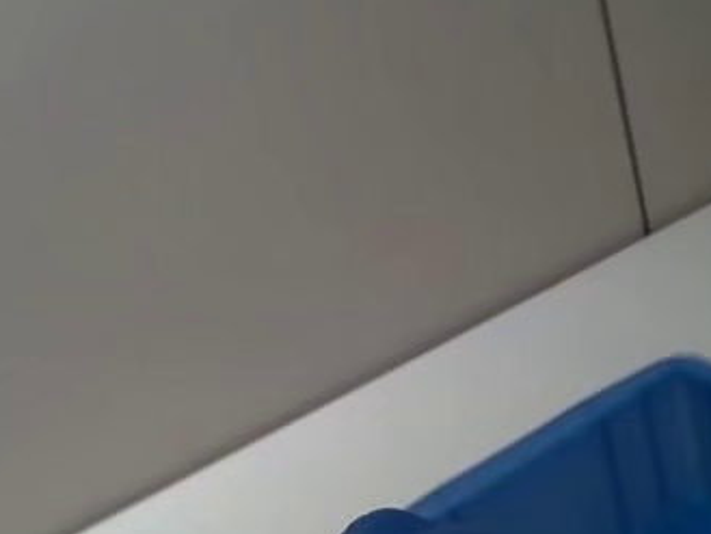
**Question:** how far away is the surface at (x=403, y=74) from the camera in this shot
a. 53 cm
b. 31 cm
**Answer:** a. 53 cm

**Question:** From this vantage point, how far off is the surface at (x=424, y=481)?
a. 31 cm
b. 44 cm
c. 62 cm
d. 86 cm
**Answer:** b. 44 cm

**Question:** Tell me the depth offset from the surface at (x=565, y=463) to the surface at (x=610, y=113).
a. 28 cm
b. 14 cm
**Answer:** a. 28 cm

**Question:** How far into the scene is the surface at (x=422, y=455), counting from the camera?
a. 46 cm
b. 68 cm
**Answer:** a. 46 cm

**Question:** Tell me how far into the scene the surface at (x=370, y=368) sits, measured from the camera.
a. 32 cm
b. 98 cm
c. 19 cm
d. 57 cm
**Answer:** d. 57 cm

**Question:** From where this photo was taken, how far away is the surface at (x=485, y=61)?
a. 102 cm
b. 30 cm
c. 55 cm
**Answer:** c. 55 cm

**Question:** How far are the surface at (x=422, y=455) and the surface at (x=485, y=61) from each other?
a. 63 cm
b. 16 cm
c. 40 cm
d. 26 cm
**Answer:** d. 26 cm

